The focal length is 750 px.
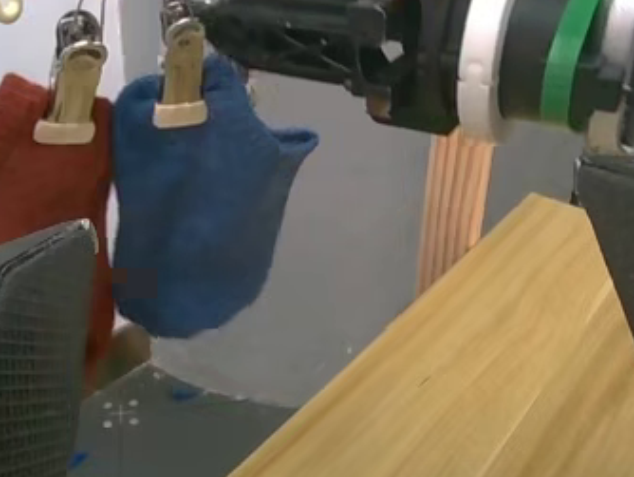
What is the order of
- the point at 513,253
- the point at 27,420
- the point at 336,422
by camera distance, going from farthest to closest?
the point at 513,253
the point at 336,422
the point at 27,420

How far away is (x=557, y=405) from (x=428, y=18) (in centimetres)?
26.0

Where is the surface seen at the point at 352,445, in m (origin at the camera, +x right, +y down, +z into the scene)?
(0.017, 0.099, 0.375)

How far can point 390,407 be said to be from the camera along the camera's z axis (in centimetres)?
39.6

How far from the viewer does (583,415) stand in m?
0.399

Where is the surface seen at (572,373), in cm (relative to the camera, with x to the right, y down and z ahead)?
(14.1, 7.4, 42.9)

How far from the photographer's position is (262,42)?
0.235 m

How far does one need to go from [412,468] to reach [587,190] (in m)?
0.277

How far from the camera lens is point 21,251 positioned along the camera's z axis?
3.41 inches

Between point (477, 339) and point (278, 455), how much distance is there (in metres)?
0.143

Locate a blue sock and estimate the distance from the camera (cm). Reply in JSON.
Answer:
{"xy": [196, 198], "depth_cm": 27.7}

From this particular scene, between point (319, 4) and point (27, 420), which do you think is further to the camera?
point (319, 4)

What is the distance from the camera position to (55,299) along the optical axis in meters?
0.089

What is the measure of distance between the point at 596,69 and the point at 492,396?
0.804 feet

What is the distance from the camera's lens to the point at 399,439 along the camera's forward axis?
0.379 meters

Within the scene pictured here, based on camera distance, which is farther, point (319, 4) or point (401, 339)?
point (401, 339)

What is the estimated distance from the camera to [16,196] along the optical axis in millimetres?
235

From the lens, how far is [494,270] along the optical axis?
0.508 meters
